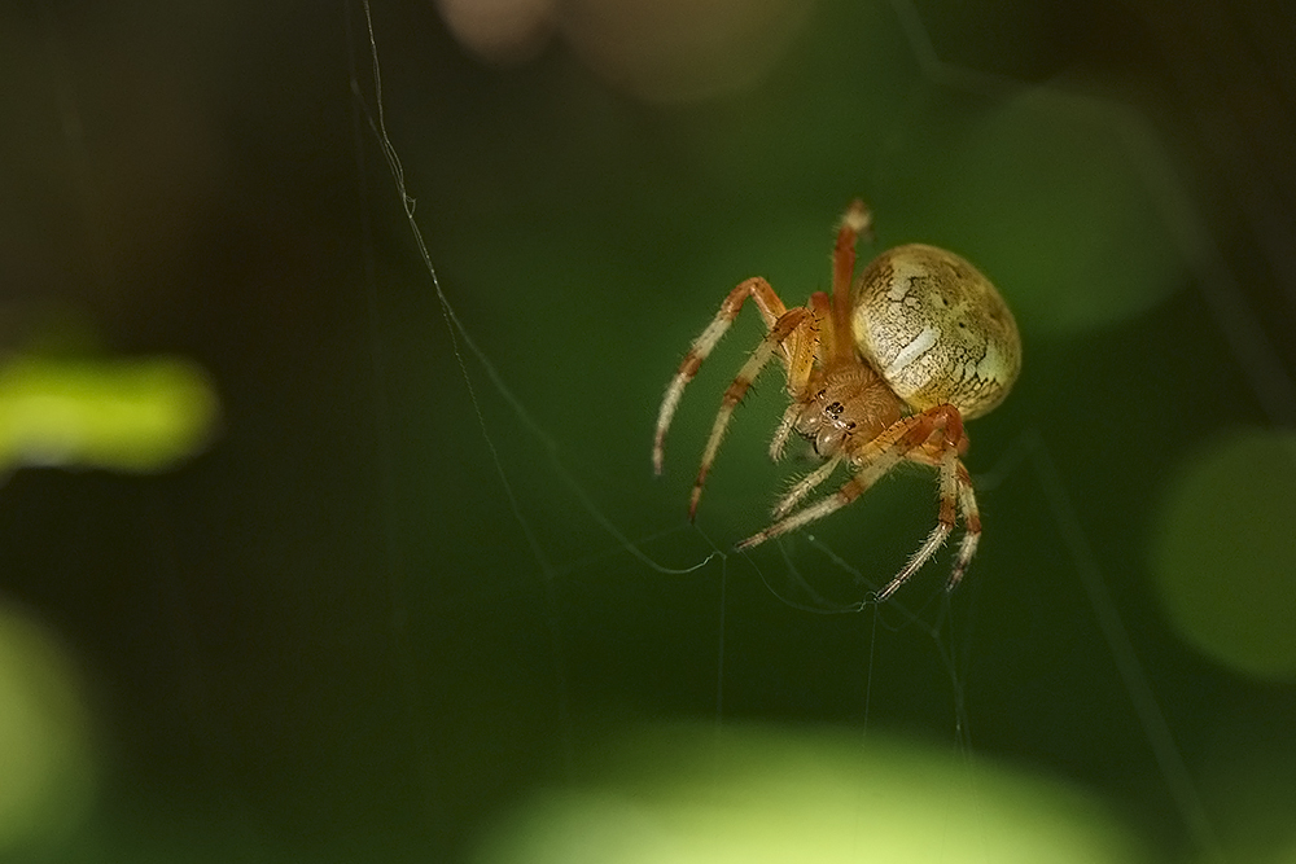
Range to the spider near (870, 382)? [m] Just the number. 0.086
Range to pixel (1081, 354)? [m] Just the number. 0.106
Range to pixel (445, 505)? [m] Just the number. 0.095
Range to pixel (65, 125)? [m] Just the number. 0.100
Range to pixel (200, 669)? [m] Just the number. 0.092
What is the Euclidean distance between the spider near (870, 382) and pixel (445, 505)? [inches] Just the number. 1.2
